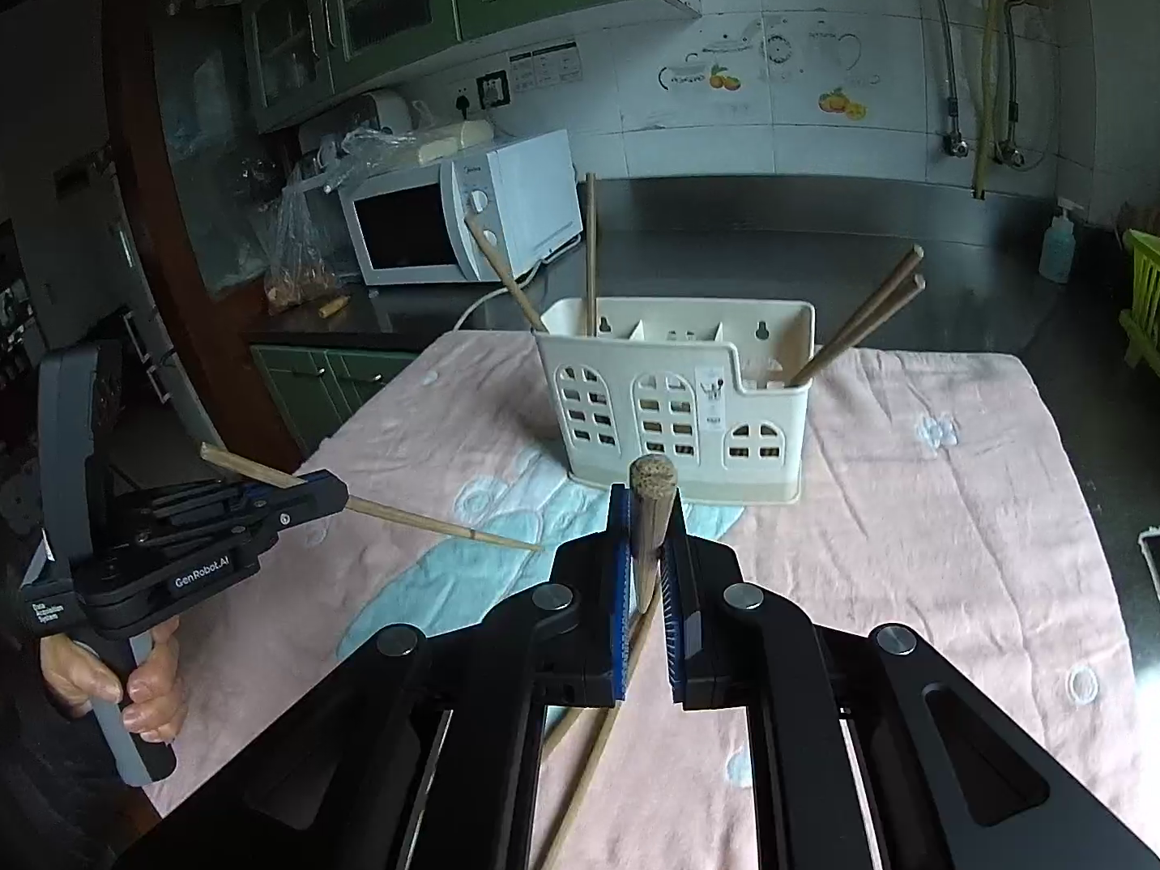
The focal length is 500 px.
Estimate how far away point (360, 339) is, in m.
0.846
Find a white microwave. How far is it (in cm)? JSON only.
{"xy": [407, 225], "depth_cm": 89.0}
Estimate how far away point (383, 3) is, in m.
0.678
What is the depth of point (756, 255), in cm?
88.9
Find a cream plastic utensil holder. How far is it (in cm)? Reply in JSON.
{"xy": [681, 378], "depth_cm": 32.7}
